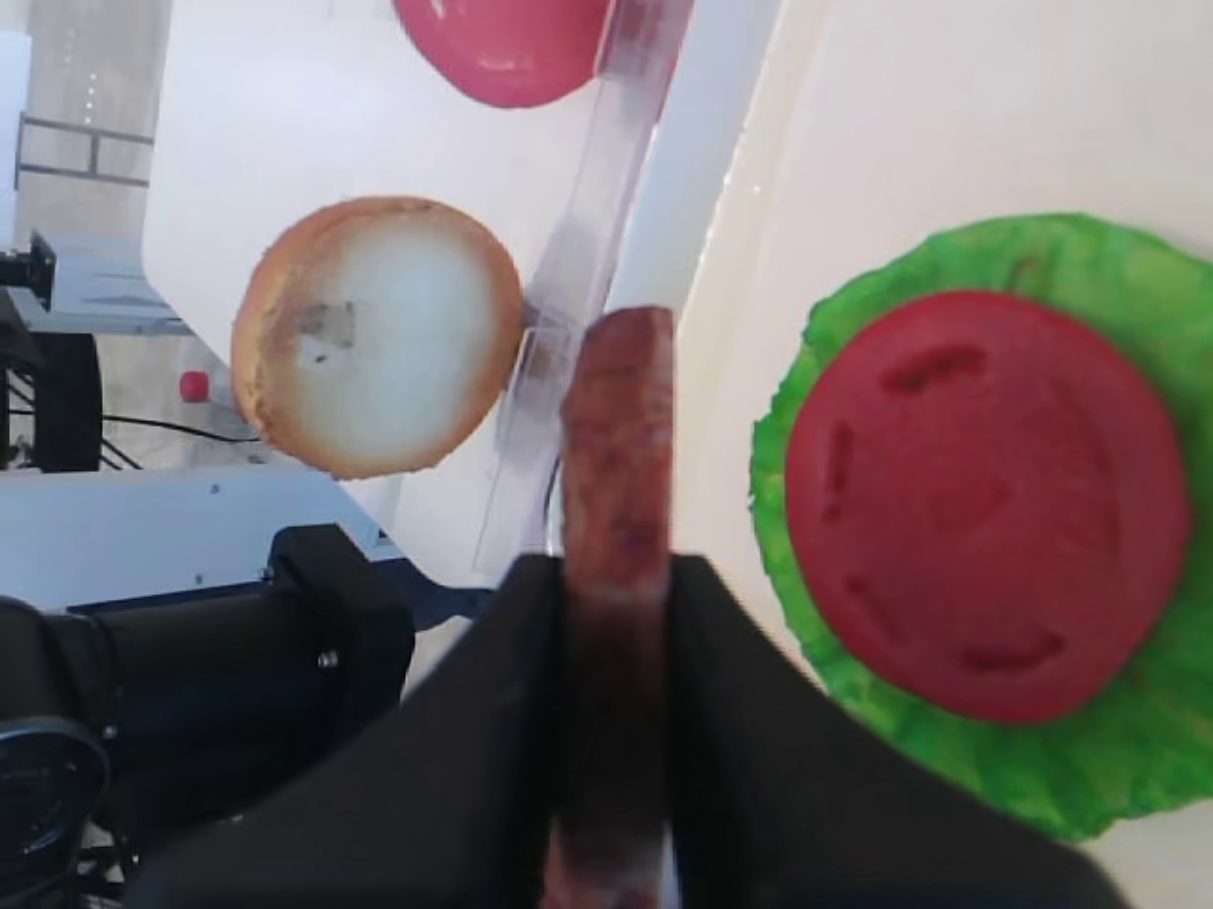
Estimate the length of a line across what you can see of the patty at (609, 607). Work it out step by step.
Real span ~ 1.1 cm
Opposite edges: (567, 606), (666, 610)
Span in the image = sqrt((666 - 567)**2 + (610 - 606)**2) = 99 px
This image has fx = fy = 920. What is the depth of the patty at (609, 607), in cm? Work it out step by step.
Distance from the camera = focal length * real span / span in the image = 920 * 1.1 / 99 = 10.2 cm
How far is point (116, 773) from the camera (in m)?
0.369
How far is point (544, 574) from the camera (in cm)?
11.1
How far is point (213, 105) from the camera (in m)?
0.552
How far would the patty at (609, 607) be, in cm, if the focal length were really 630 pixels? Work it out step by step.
Distance from the camera = focal length * real span / span in the image = 630 * 1.1 / 99 = 7.0 cm
